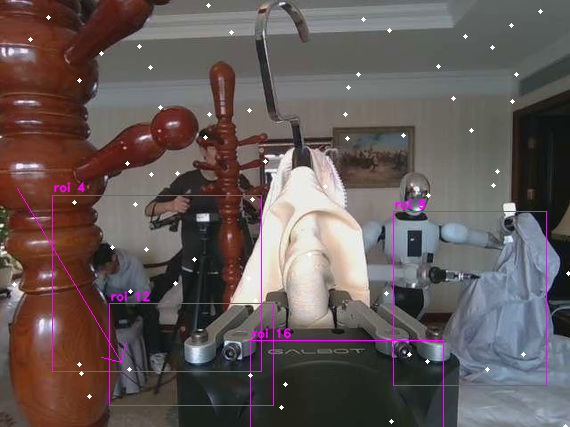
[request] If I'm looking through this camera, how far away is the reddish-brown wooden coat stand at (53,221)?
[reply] 0.9 feet.
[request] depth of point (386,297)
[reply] It's about 6.5 feet away.
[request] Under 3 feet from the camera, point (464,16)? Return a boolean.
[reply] false
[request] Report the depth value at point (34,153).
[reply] That's 0.9 feet.
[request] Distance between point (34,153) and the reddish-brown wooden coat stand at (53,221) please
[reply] That's roughly 0.2 feet.
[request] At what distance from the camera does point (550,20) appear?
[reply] 8.0 feet.
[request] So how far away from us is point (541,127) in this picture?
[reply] Estimated at 10.8 feet.
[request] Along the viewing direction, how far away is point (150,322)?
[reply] Roughly 9.2 feet from the viewpoint.
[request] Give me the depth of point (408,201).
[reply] I'd estimate 5.9 feet.
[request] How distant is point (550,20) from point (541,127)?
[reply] Best guess: 3.7 feet.
